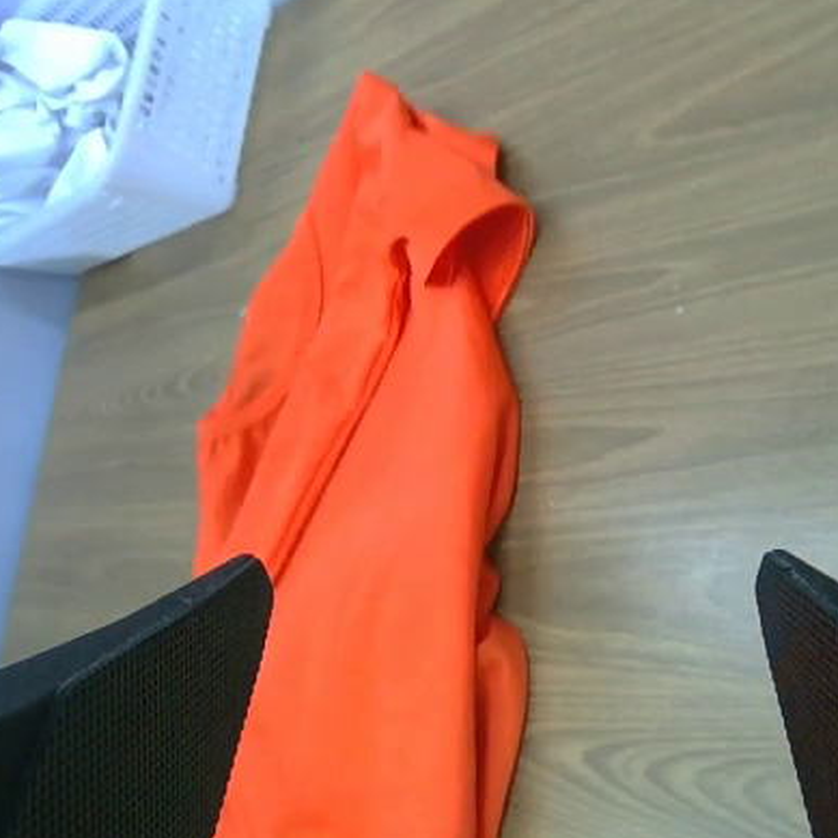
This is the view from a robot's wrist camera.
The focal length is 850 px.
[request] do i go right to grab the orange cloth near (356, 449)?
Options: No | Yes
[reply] No
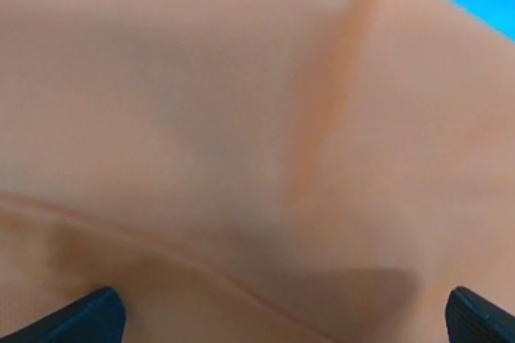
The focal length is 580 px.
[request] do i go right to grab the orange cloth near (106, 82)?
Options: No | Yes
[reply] No
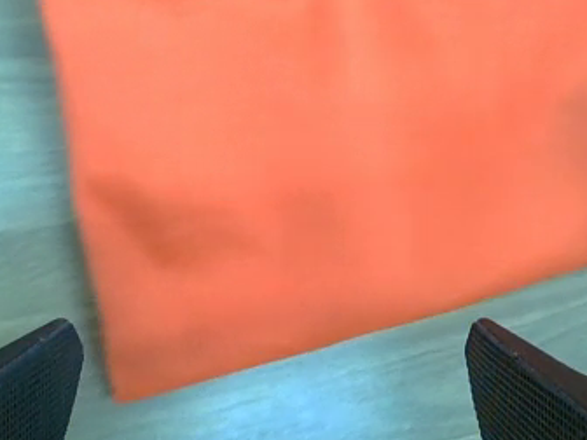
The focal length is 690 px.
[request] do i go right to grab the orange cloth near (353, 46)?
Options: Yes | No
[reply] Yes
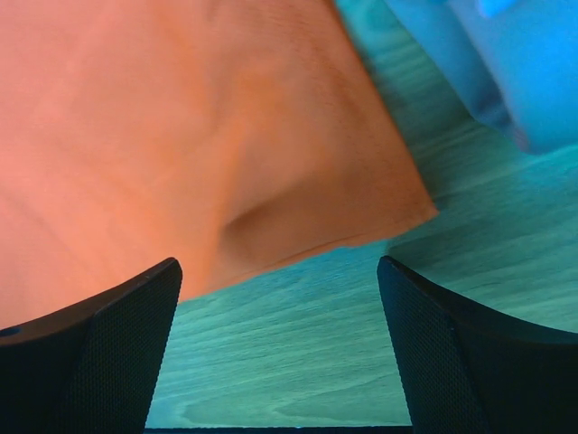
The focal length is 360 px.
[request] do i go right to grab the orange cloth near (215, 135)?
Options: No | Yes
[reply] No
